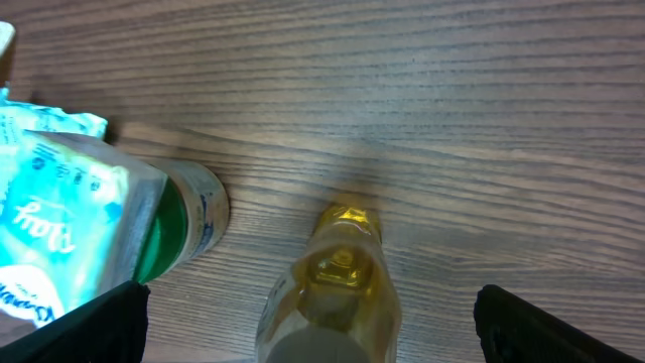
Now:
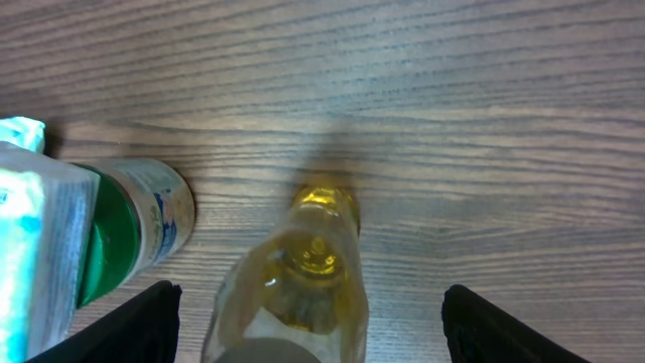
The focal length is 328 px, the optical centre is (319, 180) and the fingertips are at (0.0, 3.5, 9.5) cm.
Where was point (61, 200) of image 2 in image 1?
[138, 193]
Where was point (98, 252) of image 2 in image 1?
[155, 242]
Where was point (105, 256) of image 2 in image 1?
[160, 246]
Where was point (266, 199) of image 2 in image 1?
[295, 211]
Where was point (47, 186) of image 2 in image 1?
[131, 180]
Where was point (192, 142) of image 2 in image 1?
[235, 152]
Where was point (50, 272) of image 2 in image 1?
[118, 254]
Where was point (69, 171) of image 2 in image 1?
[146, 169]
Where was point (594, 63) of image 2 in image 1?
[613, 120]
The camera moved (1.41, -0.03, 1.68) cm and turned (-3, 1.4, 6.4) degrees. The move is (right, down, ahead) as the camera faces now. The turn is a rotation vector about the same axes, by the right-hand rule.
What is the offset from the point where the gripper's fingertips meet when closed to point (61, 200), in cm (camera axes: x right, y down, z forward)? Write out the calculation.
Match in image 1: (138, 193)
Lens distortion: small
With the camera's turn undone = (138, 193) rotated by (3, -1.4, -6.4) degrees = (130, 197)
Shift in x = 130 - 61 = 69 px
Pixels from centre = 130 - 319 = -189 px
Depth = (focal length * move right - pixels from centre * move ahead) / shift = (328 * 1.41 - (-189) * 1.68) / 69 = (462.48 - (-317.52)) / 69 = 780 / 69 = 11.3 cm
Right of the camera = (x - centre x) * depth / focal length = (61 - 319) * 11.3 / 328 = -8.9 cm
Down from the camera = (y - centre y) * depth / focal length = (200 - 180) * 11.3 / 328 = 0.7 cm
From the fingertips = (right, down, depth) - fingertips = (-8.9, 0.7, 11.3) - (0.0, 3.5, 9.5) = (-8.9, -2.8, 1.8) cm
Between the fingers? no
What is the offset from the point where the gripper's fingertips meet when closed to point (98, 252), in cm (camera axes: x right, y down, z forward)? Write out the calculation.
Match in image 1: (155, 242)
Lens distortion: small
With the camera's turn undone = (155, 242) rotated by (3, -1.4, -6.4) degrees = (154, 243)
Shift in x = 154 - 98 = 56 px
Pixels from centre = 154 - 319 = -165 px
Depth = (focal length * move right - pixels from centre * move ahead) / shift = (328 * 1.41 - (-165) * 1.68) / 56 = (462.48 - (-277.2)) / 56 = 739.68 / 56 = 13.2 cm
Right of the camera = (x - centre x) * depth / focal length = (98 - 319) * 13.2 / 328 = -8.9 cm
Down from the camera = (y - centre y) * depth / focal length = (252 - 180) * 13.2 / 328 = 2.9 cm
From the fingertips = (right, down, depth) - fingertips = (-8.9, 2.9, 13.2) - (0.0, 3.5, 9.5) = (-8.9, -0.6, 3.7) cm
Between the fingers? no
